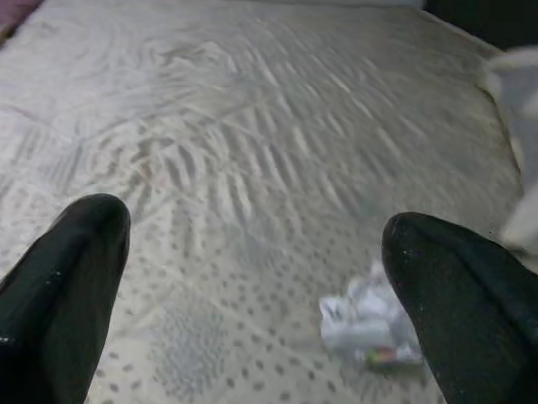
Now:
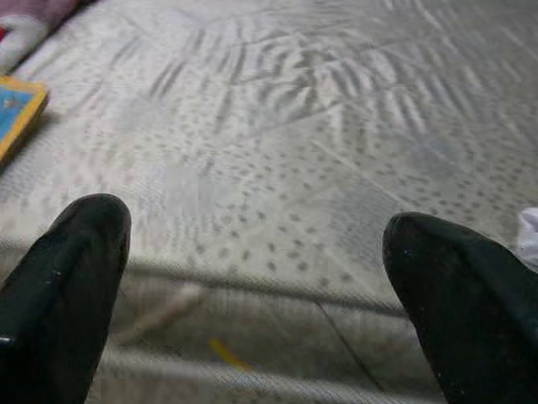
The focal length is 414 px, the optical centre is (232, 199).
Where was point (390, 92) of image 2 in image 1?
[223, 174]
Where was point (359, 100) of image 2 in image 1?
[191, 191]
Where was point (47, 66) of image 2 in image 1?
out of view
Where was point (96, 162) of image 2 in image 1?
out of view
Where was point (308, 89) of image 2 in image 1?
[143, 187]
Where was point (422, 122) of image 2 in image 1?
[249, 204]
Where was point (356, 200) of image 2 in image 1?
[177, 317]
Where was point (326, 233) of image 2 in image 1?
[142, 367]
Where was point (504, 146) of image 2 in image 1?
[322, 216]
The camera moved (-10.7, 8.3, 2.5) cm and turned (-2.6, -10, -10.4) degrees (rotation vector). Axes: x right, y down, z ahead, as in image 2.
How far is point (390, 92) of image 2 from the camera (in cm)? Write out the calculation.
Same point in image 1: (223, 174)
Lens distortion: small
Corrected for the turn = (223, 174) rotated by (2.6, 10, 10.4) degrees = (302, 160)
Disparity in x = 302 - 390 = -88 px
Pixels from centre = 302 - 232 = 70 px
Depth = (focal length * move right - pixels from centre * move ahead) / disparity = (414 * (-10.7) - 70 * 2.5) / (-88) = (-4429.8 - 175) / (-88) = -4604.8 / (-88) = 52.3 cm
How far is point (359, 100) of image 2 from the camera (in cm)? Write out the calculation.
Same point in image 1: (191, 191)
Lens distortion: small
Corrected for the turn = (191, 191) rotated by (2.6, 10, 10.4) degrees = (267, 172)
Disparity in x = 267 - 359 = -92 px
Pixels from centre = 267 - 232 = 35 px
Depth = (focal length * move right - pixels from centre * move ahead) / disparity = (414 * (-10.7) - 35 * 2.5) / (-92) = (-4429.8 - 87.5) / (-92) = -4517.3 / (-92) = 49.1 cm
